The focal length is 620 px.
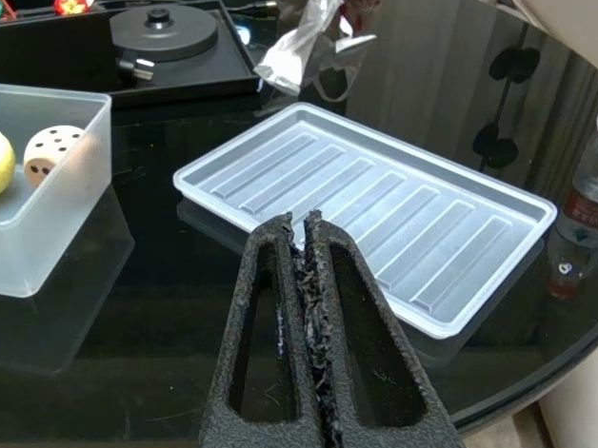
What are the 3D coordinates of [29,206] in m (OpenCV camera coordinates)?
(-0.168, -0.011, 0.380)

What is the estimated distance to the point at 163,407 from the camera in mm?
365

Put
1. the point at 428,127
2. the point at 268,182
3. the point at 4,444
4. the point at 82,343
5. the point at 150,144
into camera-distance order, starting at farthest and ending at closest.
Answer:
the point at 428,127 > the point at 150,144 > the point at 268,182 > the point at 82,343 > the point at 4,444

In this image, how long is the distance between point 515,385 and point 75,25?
1.587ft

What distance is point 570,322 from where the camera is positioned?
44.4 cm

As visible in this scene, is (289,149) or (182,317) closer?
(182,317)

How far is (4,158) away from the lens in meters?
0.47

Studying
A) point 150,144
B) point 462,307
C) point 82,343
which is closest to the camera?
point 82,343

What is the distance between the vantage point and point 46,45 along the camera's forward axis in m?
0.58

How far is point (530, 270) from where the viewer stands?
481mm

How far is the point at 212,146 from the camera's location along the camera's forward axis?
0.58 m

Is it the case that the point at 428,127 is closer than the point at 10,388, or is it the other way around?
the point at 10,388

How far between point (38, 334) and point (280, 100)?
0.35 meters

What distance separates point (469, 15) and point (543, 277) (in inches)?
19.11

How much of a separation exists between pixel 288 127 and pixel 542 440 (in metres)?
0.54

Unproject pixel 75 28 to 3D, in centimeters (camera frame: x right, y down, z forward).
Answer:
(-20.9, -18.5, 58.2)

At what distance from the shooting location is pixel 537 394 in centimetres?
40.3

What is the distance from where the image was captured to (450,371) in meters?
0.40

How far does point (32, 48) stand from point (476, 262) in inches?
17.22

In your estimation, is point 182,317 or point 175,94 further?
point 175,94

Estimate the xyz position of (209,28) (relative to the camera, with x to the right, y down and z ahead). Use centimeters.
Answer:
(-10.4, -23.0, 74.2)

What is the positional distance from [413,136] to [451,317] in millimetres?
237

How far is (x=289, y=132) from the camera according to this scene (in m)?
0.59
